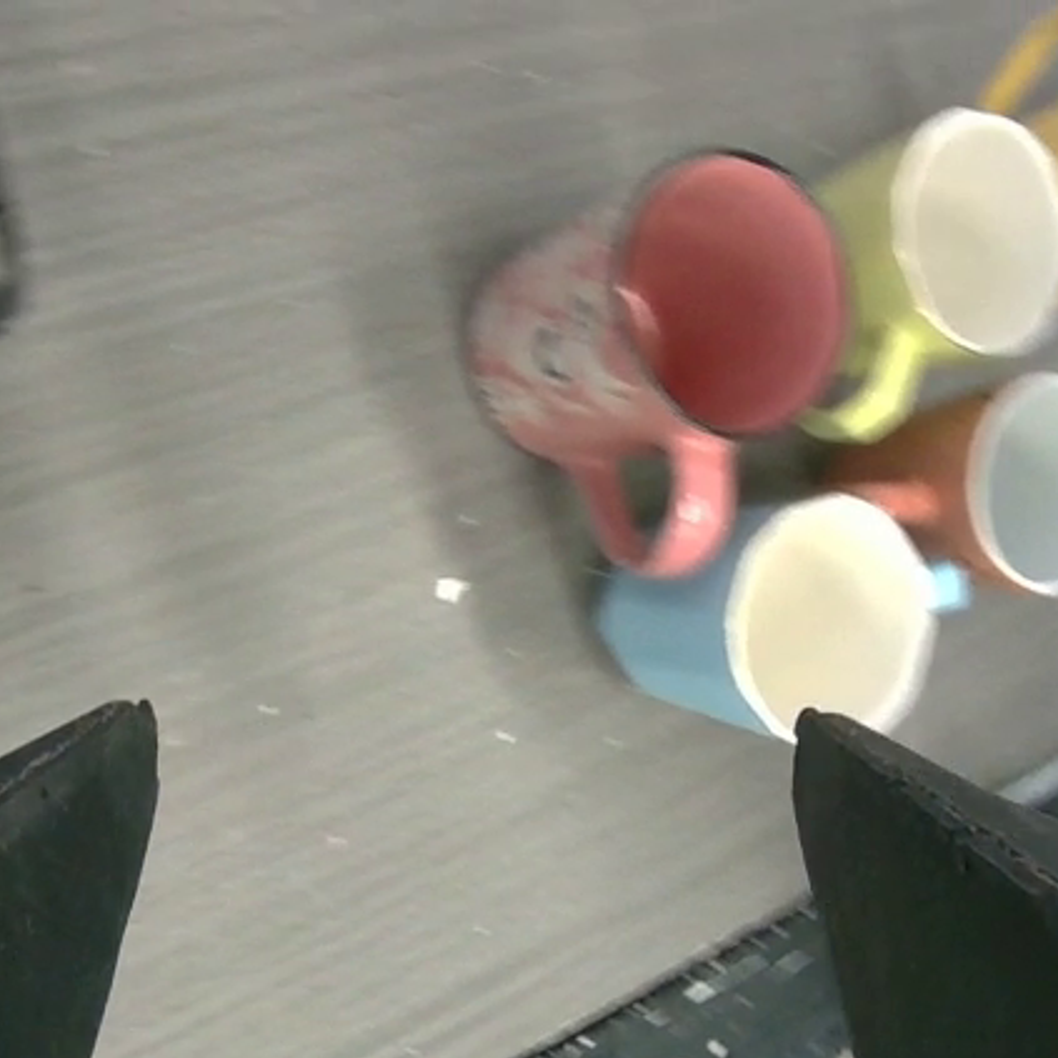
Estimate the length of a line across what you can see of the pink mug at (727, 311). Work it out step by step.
True span ≈ 12.2 cm
Edges: (550, 459), (829, 227)
Span in the image = √((829 − 550)² + (459 − 227)²) = 363 px
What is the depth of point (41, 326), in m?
0.359
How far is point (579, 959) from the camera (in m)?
0.449
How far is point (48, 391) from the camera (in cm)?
36.0
